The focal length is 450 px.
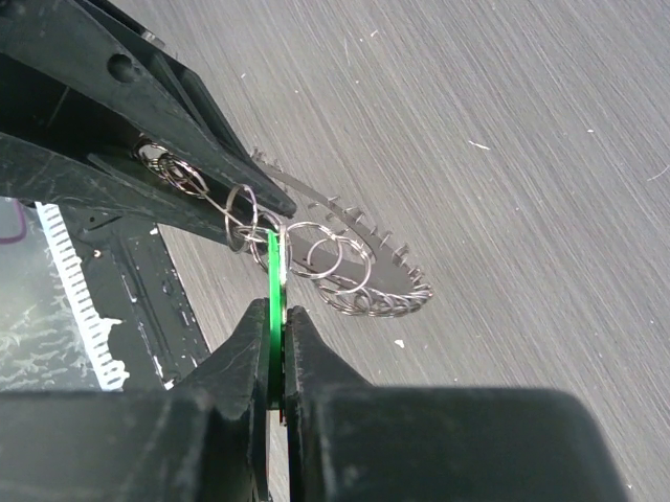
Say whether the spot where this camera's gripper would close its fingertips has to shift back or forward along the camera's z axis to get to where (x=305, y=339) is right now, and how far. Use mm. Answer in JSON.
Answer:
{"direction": "back", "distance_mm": 42}

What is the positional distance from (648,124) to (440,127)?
0.746ft

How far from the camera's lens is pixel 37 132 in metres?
0.129

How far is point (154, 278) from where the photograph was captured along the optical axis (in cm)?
50.1

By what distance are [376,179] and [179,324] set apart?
27.7cm

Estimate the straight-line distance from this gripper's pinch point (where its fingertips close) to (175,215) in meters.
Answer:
0.050

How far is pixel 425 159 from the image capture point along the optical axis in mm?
531

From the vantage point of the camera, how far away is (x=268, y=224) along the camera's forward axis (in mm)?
176

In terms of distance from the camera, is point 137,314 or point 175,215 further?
point 137,314

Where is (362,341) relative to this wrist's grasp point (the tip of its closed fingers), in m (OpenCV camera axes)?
(0.047, 0.078, 0.345)

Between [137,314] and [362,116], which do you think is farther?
[362,116]

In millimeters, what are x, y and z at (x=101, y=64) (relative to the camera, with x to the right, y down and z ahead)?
(-66, -53, 122)

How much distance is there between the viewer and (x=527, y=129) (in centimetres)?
53.8

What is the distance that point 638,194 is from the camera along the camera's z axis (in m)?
0.525

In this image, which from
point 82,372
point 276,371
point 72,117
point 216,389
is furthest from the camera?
point 82,372

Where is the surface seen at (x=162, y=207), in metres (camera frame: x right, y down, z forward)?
(-0.059, -0.015, 0.151)

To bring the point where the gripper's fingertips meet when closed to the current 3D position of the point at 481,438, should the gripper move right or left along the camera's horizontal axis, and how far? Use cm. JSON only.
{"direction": "right", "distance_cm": 2.9}

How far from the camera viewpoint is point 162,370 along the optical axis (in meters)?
0.482

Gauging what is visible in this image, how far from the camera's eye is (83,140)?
145 mm

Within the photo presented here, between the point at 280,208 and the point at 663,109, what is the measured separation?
0.555m

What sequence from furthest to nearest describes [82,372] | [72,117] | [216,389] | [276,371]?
[82,372], [72,117], [276,371], [216,389]

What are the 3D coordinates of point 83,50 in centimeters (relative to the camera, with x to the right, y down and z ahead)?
(-6.9, -5.5, 11.8)

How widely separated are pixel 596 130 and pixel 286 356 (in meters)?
0.558

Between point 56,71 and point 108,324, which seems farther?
point 108,324

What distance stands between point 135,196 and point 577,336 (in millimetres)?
486

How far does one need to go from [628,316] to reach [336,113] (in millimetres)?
384

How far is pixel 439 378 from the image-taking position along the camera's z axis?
48.7 centimetres
